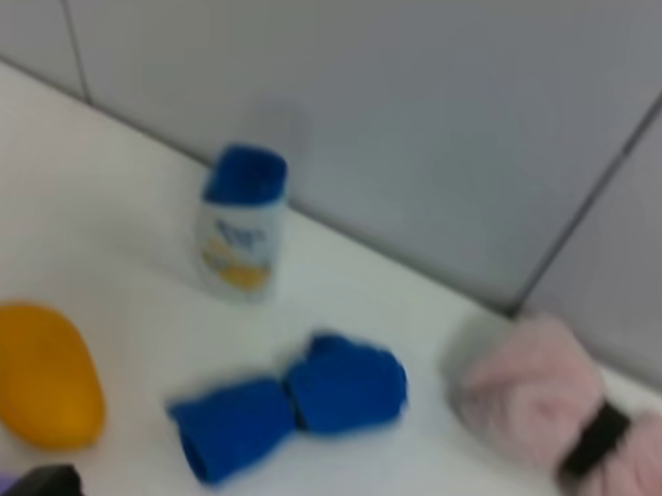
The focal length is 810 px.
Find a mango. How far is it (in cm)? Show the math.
Position in the image: (39, 372)
Endpoints: (22, 302), (59, 450)
Size in the image = √((59 − 22)² + (450 − 302)²) = 153 px
Physical size ≈ 9.8 cm
Distance from the camera = focal length × physical size ÷ size in the image = 810 × 9.8 ÷ 153 = 51.9 cm
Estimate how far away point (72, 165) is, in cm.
63.4
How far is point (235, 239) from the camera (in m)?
0.544
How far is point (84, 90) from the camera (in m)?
0.663
